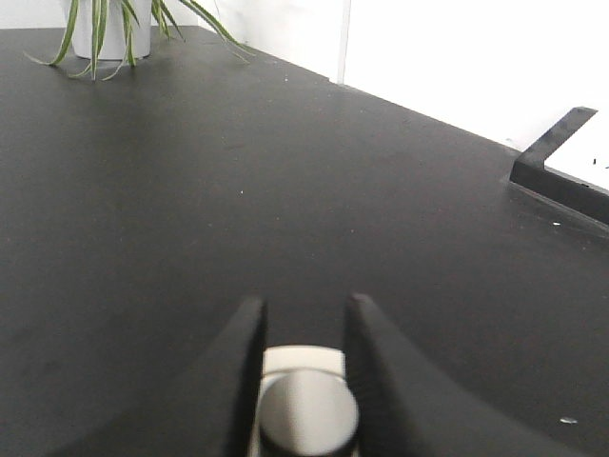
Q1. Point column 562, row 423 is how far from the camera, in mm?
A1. 232 mm

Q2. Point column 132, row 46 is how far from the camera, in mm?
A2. 894 mm

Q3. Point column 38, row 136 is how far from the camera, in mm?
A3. 527 mm

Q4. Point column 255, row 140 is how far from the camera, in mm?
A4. 556 mm

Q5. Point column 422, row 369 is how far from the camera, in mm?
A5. 84 mm

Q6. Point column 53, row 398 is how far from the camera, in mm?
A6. 226 mm

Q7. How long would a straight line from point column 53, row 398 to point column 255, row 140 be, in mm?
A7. 379 mm

